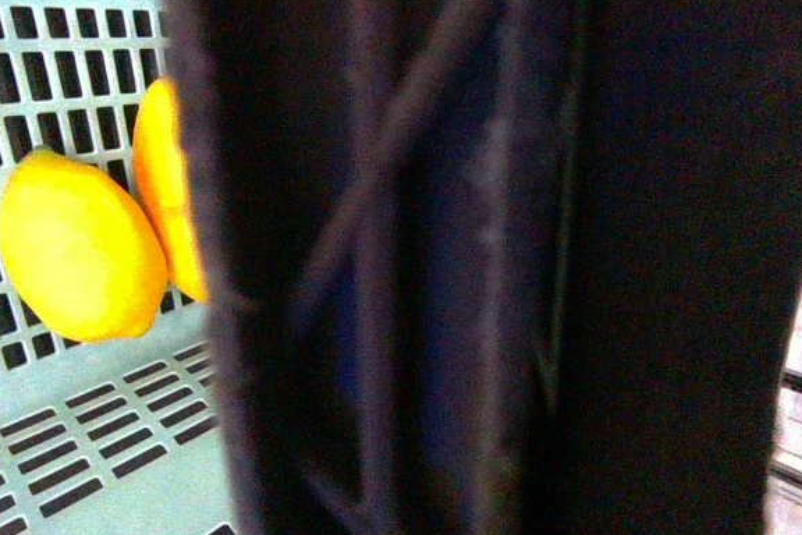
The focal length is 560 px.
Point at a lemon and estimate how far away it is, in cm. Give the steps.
Position in the image: (84, 261)
Endpoints: (8, 181), (151, 324)
Apparent size = √((151 - 8)² + (324 - 181)²) = 202 px
Actual size ≈ 8.5 cm
Depth = focal length · actual size / apparent size = 560 · 8.5 / 202 = 23.6 cm
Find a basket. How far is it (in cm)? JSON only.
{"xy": [84, 468], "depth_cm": 24.3}
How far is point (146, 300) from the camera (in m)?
0.256
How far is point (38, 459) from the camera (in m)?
0.246
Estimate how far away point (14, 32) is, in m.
0.232
